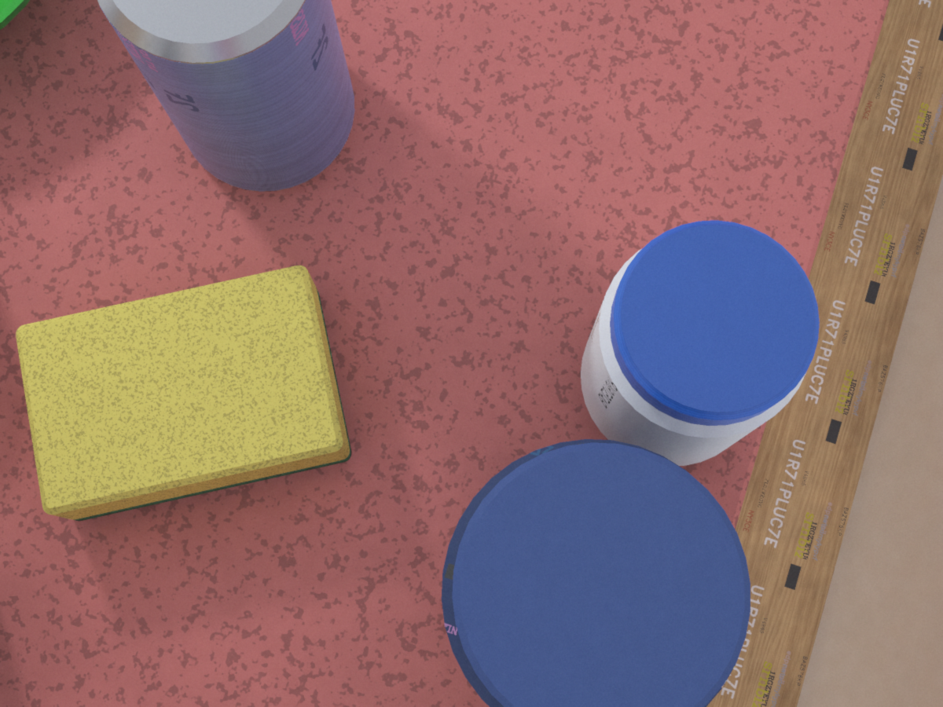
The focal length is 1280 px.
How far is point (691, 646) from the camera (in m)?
0.33
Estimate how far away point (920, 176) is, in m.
1.40
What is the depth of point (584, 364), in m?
0.44
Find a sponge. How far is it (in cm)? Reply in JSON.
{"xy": [181, 394], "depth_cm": 43.3}
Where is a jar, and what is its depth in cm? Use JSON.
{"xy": [699, 341], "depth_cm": 36.7}
